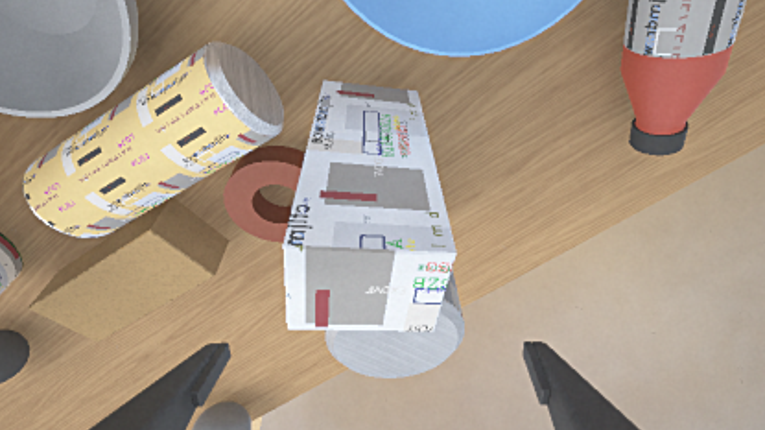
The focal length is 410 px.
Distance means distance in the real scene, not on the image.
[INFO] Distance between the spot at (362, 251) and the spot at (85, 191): 16.9 cm
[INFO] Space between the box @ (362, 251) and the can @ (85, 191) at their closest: 1.9 cm
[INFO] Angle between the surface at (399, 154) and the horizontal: 90 deg
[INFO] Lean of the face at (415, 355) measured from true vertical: 90 deg
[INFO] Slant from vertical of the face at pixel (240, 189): 90 deg
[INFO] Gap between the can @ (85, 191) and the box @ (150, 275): 0.9 cm
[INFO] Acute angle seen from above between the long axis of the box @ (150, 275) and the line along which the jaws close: 32 deg
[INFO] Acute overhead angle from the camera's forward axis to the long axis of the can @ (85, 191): 60 deg
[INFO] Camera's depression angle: 51 deg
